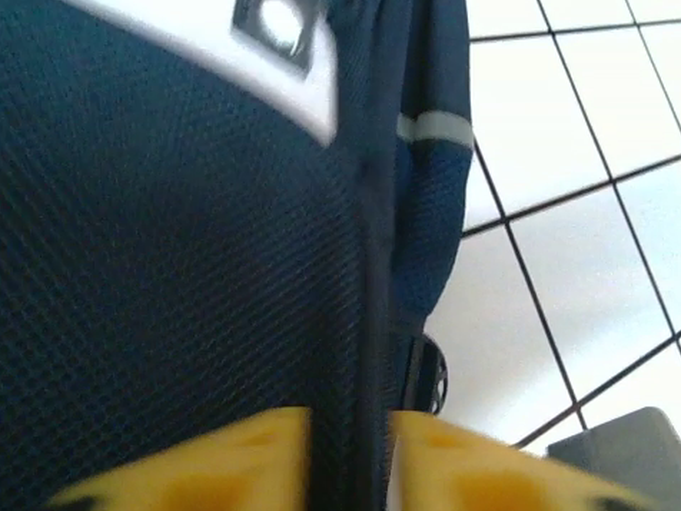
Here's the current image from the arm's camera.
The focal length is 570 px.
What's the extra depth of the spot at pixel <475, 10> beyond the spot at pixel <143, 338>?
Approximately 8.6 inches.
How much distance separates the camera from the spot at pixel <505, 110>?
Approximately 12.2 inches.
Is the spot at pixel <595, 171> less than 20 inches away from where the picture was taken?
Yep.
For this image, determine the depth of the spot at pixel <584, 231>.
Approximately 12.6 inches.
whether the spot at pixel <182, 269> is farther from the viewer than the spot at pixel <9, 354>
Yep.
